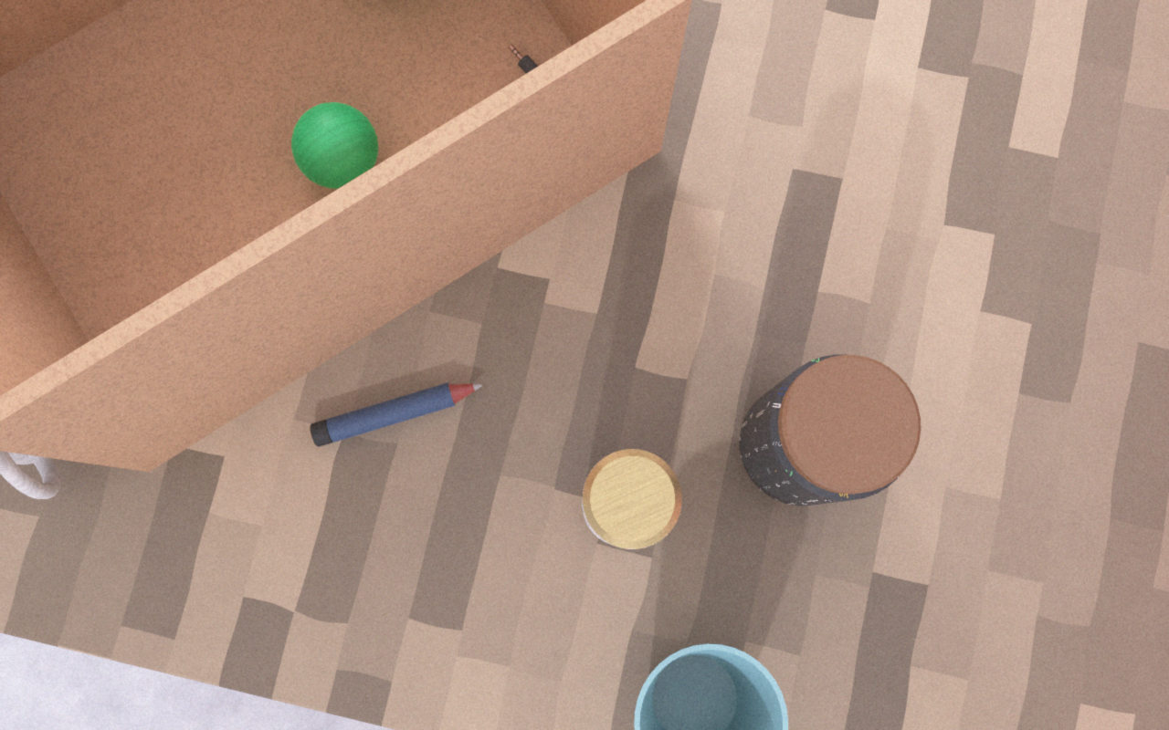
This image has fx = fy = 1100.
Depth check: which is nearer the camera, the ball or the jar? Reply in plain English. Measured from the camera, the closer of the ball and the jar is the jar.
What's the can's width (cm)? Reply in plain English. From the image, the width of the can is estimated at 5.2 centimeters.
What's the depth of the marker in this frame (cm)? Reply in plain English. As far as I can tell, the marker is 70.8 centimeters from the camera.
